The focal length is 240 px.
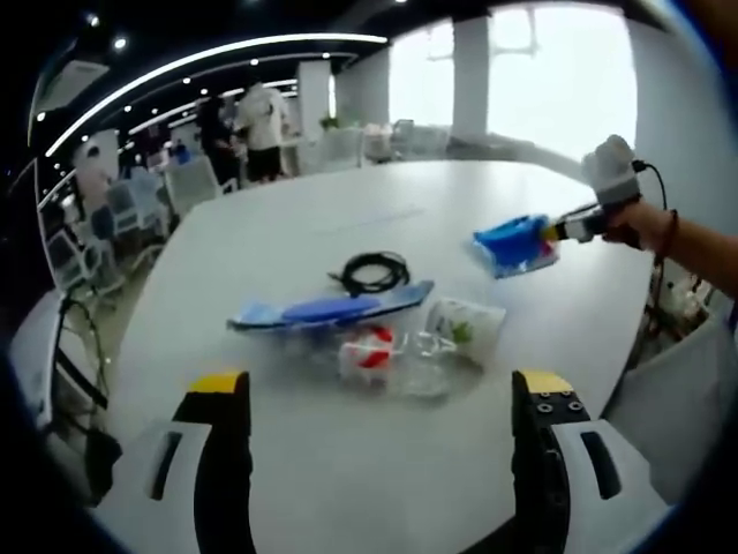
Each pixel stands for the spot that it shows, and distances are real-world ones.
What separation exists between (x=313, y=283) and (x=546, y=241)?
1.183 ft

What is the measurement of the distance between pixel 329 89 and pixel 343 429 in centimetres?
604.1

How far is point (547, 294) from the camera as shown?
345 mm

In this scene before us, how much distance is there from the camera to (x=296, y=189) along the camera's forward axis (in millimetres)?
813

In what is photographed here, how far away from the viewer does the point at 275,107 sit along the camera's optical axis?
1.90 m

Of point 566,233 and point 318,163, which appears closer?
point 566,233

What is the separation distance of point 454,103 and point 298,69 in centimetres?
381.0

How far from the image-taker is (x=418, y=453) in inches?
6.91

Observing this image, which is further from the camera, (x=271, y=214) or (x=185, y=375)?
(x=271, y=214)

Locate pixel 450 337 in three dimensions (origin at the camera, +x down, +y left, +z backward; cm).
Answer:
(6.9, -7.5, -24.1)

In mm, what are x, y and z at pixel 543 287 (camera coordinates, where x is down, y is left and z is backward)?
(30, -291, -360)

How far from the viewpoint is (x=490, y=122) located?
7.302ft

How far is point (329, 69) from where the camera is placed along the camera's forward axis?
4081 mm

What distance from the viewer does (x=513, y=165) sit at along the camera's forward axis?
4.621 ft

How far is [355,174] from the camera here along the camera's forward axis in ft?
3.15

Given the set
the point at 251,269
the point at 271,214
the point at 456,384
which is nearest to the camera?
the point at 456,384

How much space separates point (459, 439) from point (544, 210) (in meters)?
0.80

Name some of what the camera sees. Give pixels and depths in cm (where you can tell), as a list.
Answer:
- blue tissue pack (513, 245): 29.4 cm
- white table (346, 462): 16.9 cm
- coiled black cable (373, 274)
- flat blue packet (334, 309): 24.9 cm
- patterned paper cup (467, 323): 23.5 cm
